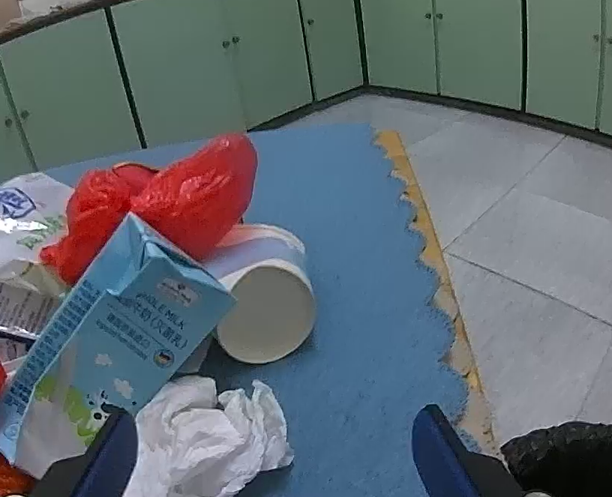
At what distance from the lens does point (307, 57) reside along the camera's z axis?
7.007ft

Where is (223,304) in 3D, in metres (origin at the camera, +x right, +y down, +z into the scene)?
(-0.034, 0.023, 0.186)

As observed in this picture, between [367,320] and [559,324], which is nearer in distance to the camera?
[367,320]

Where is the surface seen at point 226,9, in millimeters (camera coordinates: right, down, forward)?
(-316, -1011, 1729)

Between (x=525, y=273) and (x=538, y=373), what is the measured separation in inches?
12.75

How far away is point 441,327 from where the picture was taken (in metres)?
0.222

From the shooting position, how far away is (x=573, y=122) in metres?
1.744

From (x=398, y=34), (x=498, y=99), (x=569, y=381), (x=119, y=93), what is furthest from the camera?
(x=398, y=34)

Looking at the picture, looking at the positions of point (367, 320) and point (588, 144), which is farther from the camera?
point (588, 144)

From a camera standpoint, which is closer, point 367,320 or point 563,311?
point 367,320

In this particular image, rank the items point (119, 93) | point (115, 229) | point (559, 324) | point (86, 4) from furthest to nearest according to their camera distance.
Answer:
point (119, 93), point (86, 4), point (559, 324), point (115, 229)

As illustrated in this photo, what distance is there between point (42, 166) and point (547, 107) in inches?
81.68

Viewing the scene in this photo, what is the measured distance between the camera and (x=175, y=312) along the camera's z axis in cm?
17.9

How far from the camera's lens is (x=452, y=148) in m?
1.734

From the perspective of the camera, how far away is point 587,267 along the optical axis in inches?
40.66

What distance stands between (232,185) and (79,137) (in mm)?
1535

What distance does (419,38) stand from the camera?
2.111 meters

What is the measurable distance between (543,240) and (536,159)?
22.62 inches

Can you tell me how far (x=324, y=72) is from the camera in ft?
7.409

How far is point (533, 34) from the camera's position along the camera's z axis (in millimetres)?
1676

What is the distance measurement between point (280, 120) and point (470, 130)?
0.882 meters

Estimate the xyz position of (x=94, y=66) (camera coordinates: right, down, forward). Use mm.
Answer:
(-744, -675, 1447)

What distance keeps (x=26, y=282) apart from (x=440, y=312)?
20.8 cm
